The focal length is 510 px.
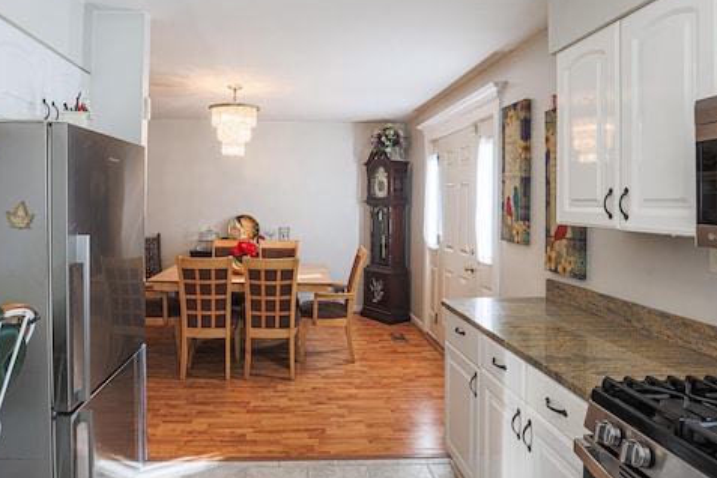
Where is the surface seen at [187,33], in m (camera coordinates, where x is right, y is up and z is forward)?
(-1.03, 1.23, 2.96)

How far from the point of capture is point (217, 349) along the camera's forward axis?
474cm

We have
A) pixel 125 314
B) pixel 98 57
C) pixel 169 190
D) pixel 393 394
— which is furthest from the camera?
pixel 169 190

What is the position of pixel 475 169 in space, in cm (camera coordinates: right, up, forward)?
(92, 56, 412)

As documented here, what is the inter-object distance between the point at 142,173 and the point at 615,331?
220 cm

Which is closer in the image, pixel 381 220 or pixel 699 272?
pixel 699 272

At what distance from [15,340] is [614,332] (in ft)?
6.79

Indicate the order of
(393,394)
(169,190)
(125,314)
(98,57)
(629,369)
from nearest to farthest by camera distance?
(629,369) → (125,314) → (98,57) → (393,394) → (169,190)

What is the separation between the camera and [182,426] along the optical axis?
10.2 feet

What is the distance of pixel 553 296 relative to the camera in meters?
2.80

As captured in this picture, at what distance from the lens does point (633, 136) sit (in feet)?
5.79

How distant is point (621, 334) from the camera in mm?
2098

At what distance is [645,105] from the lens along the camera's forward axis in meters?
1.71

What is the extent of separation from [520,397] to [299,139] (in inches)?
195

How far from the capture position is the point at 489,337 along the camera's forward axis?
2.08 m

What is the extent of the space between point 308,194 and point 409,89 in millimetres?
2230

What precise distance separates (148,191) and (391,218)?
2.93m

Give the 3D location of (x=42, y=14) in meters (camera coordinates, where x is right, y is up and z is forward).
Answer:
(-1.37, 0.98, 2.10)

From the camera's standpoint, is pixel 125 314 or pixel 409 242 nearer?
pixel 125 314

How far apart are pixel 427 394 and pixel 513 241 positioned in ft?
4.19

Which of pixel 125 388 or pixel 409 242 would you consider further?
pixel 409 242

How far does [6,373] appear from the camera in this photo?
122cm

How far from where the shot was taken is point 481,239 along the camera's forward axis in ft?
13.2
